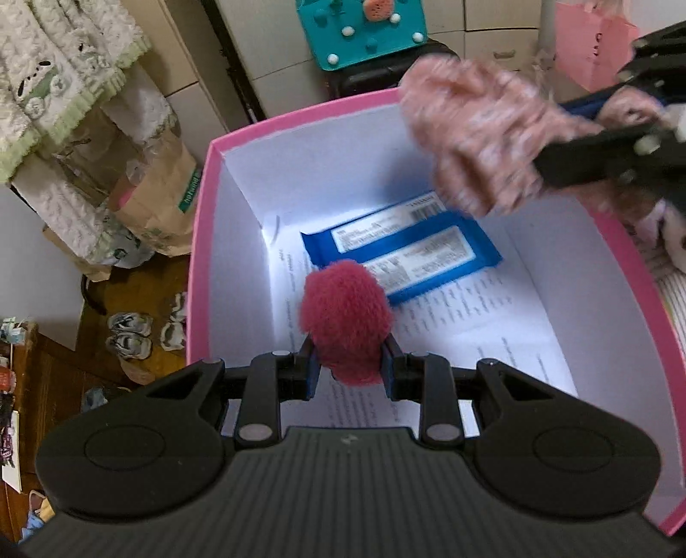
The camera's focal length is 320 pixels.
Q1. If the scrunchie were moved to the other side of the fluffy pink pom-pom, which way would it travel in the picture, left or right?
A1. left

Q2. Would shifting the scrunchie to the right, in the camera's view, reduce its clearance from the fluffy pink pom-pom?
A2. no

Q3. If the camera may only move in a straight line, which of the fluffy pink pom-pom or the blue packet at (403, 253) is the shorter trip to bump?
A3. the fluffy pink pom-pom

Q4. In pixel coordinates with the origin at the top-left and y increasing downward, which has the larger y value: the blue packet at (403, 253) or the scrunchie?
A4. the blue packet

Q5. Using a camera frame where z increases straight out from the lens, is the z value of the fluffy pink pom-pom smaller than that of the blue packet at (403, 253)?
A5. yes

